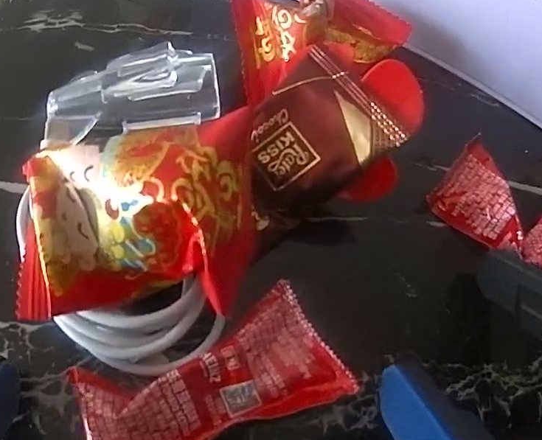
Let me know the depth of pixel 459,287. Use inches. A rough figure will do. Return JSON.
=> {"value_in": 6}
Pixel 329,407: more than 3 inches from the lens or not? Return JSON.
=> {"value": true}
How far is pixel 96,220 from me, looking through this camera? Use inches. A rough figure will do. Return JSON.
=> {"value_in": 4}
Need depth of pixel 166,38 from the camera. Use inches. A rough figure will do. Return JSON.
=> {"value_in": 7}
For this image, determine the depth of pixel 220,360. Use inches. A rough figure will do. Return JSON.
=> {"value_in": 4}
